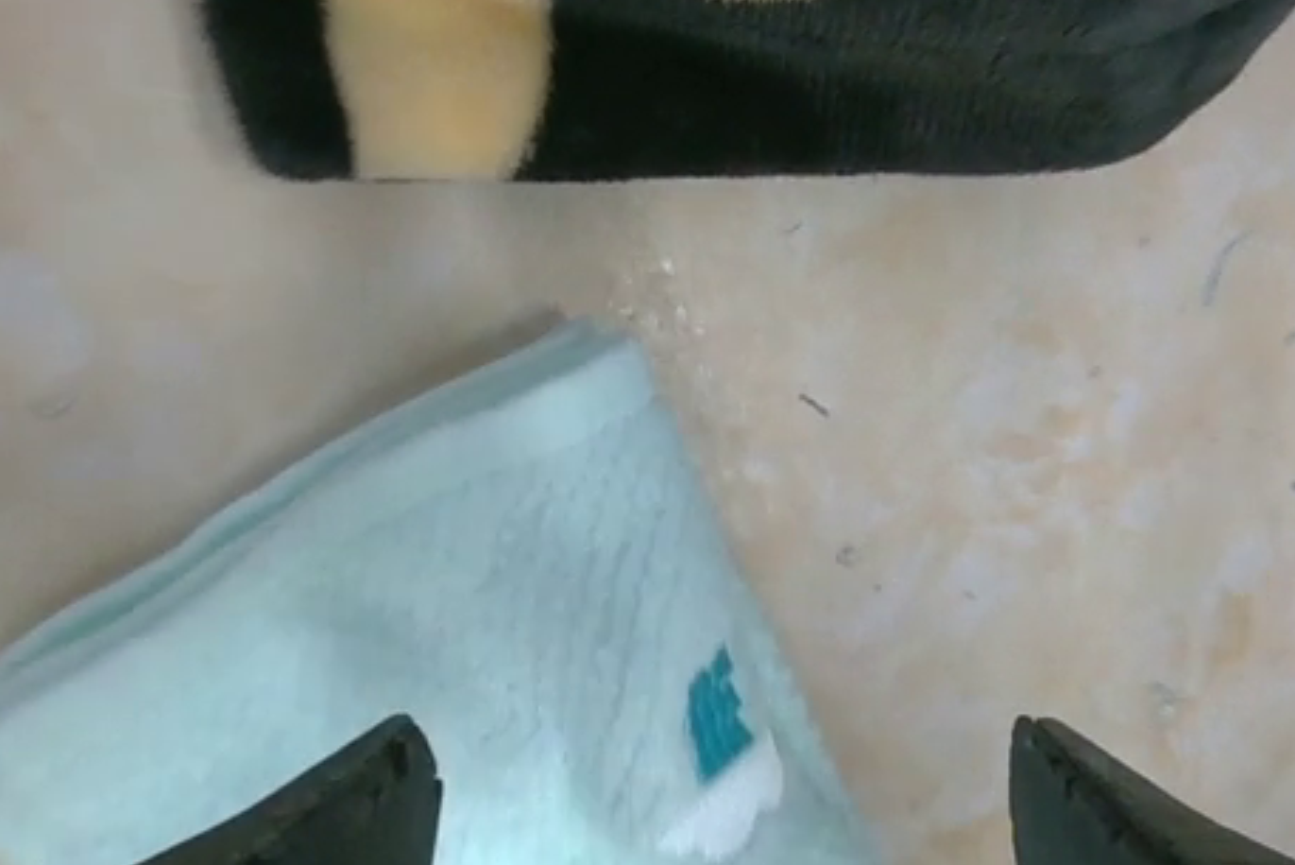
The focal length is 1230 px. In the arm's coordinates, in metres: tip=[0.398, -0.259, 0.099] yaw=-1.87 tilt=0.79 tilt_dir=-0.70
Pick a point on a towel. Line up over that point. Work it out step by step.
Towel: at (545, 46)
Where the gripper would land: (563, 639)
Error right in the image ~ -0.007 m
Error up in the image ~ 0.095 m
Image right, in the arm's axes = (cos(yaw), sin(yaw)) = (cos(-1.87), sin(-1.87)) = (-0.295, -0.956)
Image up, in the arm's axes = (-sin(yaw), cos(yaw)) = (0.956, -0.295)
Move = error right * image right + error up * image up = -0.007 * (-0.295, -0.956) + 0.095 * (0.956, -0.295) = (0.093, -0.021) m
Target = tip + move = (0.398, -0.259) + (0.093, -0.021) = (0.491, -0.280) m
Length of the move = sqrt(0.093**2 + (-0.021)**2) = 0.095 m
Already lined up (within 0.02 m)? 0.095 >= 0.02, so no
